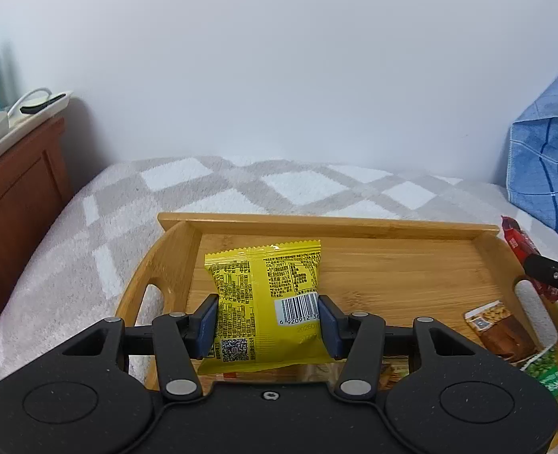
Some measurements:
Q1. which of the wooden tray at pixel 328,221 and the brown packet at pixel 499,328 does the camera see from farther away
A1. The wooden tray sits farther back.

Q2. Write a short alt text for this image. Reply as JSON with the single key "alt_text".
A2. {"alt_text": "A black two-fingered gripper holds a yellow packet above a tray, with other packets nearby."}

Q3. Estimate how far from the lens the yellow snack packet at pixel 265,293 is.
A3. Its depth is about 15.3 cm.

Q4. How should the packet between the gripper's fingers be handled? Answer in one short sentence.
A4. Hold it firmly enough not to drop it, but don't squeeze so hard that the packet bursts or its contents get crushed.

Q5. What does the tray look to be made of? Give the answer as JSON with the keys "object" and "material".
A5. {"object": "tray", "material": "wood or bamboo"}

